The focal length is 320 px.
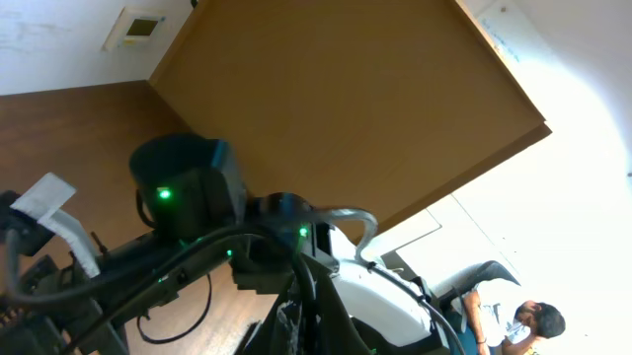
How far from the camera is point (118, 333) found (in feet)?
0.767

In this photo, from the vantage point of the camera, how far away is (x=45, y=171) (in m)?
0.640

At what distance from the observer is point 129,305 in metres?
0.233

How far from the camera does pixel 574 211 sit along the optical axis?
7.725 ft

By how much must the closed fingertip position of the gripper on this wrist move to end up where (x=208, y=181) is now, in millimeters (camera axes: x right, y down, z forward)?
(-74, -31, 127)

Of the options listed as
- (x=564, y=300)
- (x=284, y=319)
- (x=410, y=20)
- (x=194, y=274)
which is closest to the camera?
(x=284, y=319)

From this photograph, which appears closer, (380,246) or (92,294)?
(92,294)

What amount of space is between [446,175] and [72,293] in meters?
0.851

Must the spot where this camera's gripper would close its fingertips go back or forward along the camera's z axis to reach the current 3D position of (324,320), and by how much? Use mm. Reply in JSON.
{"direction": "back", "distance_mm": 29}

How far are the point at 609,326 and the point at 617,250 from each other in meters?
0.680

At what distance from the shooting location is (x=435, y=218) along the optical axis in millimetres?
2653

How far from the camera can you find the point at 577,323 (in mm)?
2596

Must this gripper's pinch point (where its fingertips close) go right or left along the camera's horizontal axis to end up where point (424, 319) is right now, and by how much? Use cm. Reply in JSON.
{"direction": "right", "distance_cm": 12.5}

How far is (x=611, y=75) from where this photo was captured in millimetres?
1990

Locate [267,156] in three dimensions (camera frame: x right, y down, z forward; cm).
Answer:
(-15.7, -6.9, 101.6)

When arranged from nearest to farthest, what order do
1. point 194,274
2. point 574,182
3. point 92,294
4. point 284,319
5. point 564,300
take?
1. point 284,319
2. point 92,294
3. point 194,274
4. point 574,182
5. point 564,300

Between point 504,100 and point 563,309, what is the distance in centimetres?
271.8

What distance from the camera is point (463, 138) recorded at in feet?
2.706

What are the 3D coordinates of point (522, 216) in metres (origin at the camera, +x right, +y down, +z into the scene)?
(1.602, 0.298, 2.470)

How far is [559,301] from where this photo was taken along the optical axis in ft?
8.470

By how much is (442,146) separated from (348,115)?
267 mm

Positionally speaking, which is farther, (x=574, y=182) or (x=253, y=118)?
(x=574, y=182)

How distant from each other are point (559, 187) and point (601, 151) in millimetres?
346

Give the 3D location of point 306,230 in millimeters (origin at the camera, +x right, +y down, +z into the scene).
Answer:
(-9, 46, 282)

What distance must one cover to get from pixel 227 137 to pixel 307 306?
1013 mm

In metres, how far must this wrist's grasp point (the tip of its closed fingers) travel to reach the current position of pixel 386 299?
0.265

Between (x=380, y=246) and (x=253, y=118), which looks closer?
(x=253, y=118)
